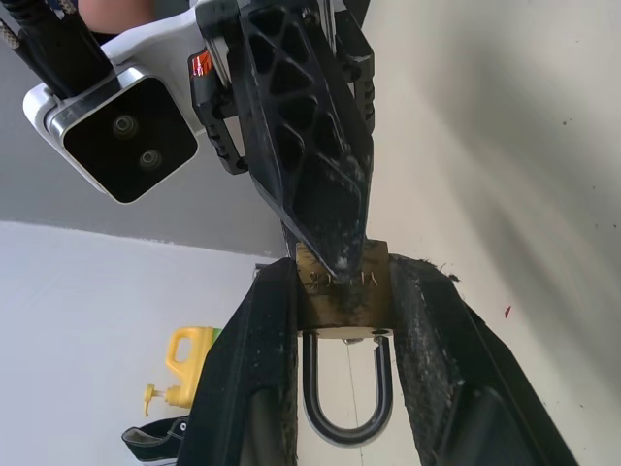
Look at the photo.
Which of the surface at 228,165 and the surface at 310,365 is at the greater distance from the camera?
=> The surface at 228,165.
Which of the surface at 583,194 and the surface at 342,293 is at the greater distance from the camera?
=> The surface at 583,194.
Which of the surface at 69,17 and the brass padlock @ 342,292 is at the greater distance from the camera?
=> The surface at 69,17.
